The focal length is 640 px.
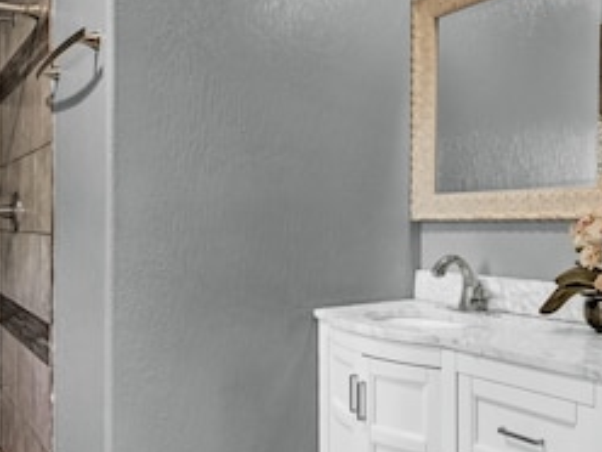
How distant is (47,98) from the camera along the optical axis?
7.21 feet

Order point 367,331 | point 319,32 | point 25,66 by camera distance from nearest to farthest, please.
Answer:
point 367,331 < point 319,32 < point 25,66

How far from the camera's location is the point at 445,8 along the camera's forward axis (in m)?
2.16

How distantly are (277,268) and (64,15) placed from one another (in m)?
1.07

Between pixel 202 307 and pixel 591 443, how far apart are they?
1.02m

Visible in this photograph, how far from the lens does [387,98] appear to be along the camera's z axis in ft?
7.19

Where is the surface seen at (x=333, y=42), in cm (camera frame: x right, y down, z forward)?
(10, -59, 206)

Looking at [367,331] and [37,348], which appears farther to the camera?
[37,348]

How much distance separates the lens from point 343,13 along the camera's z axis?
2.08 m

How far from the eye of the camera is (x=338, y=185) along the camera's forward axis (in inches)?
81.4

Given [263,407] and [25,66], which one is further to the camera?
[25,66]

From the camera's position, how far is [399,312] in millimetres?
2016

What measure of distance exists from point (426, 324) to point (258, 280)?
20.2 inches

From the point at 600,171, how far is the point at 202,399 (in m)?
1.25

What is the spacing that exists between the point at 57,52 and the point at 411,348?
4.28 feet

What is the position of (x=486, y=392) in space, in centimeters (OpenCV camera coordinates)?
(41, 37, 143)

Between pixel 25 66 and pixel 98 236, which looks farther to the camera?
pixel 25 66

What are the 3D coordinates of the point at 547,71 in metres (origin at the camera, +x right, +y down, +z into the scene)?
(0.72, -0.46, 1.91)

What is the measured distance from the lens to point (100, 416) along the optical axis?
1.71m

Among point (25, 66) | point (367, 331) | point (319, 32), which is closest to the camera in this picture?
point (367, 331)

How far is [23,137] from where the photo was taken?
256cm

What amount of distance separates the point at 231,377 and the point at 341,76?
1006 mm

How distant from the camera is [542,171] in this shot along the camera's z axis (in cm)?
189
